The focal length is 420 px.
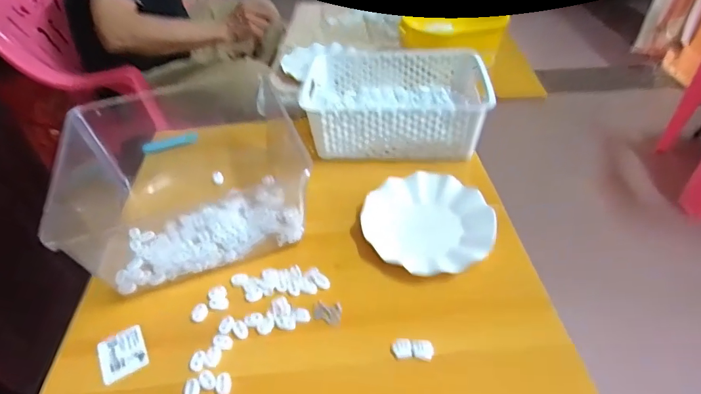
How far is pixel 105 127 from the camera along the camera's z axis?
1127mm

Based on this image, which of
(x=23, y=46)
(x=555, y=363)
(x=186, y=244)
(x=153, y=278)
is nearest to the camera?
(x=555, y=363)

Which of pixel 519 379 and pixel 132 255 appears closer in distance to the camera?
pixel 519 379

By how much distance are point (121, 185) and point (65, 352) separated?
283 mm

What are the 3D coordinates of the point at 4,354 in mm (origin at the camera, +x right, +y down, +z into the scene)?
(-689, 313, 829)

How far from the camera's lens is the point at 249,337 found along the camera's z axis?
498mm

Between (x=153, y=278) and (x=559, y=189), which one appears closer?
(x=153, y=278)

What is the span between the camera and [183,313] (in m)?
0.522

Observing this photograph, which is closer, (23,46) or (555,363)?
(555,363)

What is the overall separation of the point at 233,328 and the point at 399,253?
0.229 m

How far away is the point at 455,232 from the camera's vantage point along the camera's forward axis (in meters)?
0.595

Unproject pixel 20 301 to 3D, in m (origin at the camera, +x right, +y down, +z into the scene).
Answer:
(-0.695, 0.219, 0.877)

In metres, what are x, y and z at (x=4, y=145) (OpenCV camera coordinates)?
(-0.702, -0.105, 0.846)

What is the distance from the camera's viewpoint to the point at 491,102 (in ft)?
2.089

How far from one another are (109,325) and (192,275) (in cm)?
10.9

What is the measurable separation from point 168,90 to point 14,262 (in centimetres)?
48.9

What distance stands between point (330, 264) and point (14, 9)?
1140 mm

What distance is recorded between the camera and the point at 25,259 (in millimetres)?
891

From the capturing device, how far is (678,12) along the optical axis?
1685mm

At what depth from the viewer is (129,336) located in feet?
1.661

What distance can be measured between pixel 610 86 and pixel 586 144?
48.4 centimetres

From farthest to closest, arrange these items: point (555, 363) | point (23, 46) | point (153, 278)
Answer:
point (23, 46), point (153, 278), point (555, 363)

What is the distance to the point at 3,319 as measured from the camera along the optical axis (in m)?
0.840
